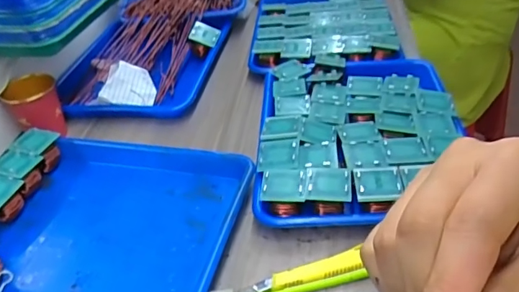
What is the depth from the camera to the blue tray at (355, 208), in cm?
60.1
